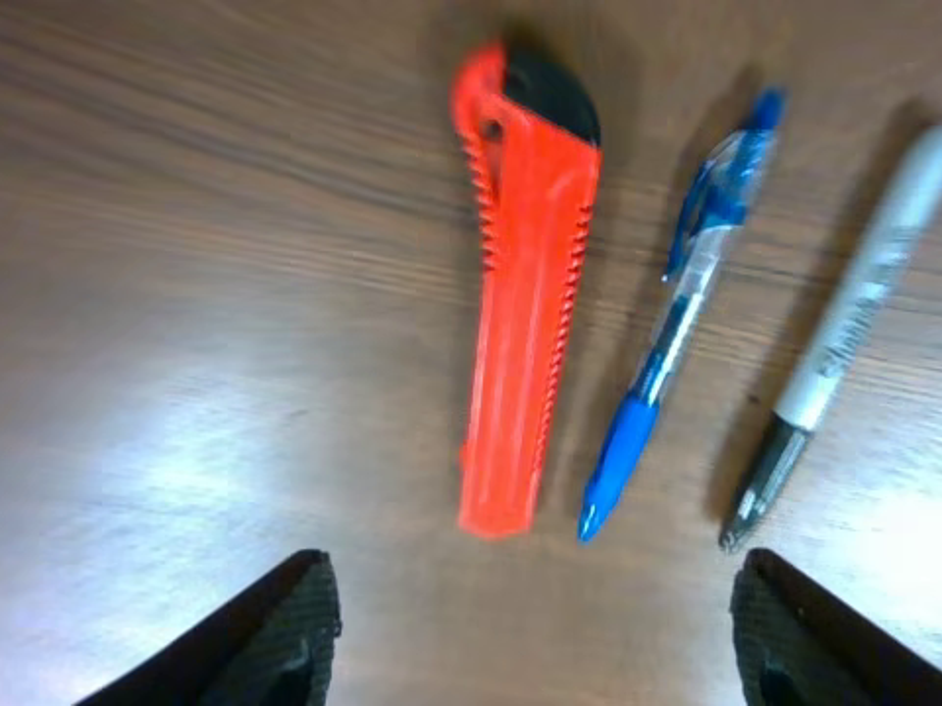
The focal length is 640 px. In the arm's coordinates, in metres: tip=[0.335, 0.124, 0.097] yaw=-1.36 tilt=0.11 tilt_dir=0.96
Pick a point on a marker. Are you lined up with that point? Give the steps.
Marker: at (927, 169)
Spot straight below the gripper: (565, 354)
Gap right in the image ≈ 0.090 m
Gap up in the image ≈ 0.052 m
Image right, in the arm's axes = (cos(yaw), sin(yaw)) = (cos(-1.36), sin(-1.36)) = (0.209, -0.978)
Image up, in the arm's axes = (-sin(yaw), cos(yaw)) = (0.978, 0.209)
Move = gap right × image right + gap up × image up = 0.090 × (0.209, -0.978) + 0.052 × (0.978, 0.209) = (0.070, -0.077) m
Goal = tip + move = (0.335, 0.124) + (0.070, -0.077) = (0.405, 0.047) m
Distance to move = √(0.070² + (-0.077)²) = 0.104 m
Lined up (within 0.02 m)? 0.104 ≥ 0.02, so no
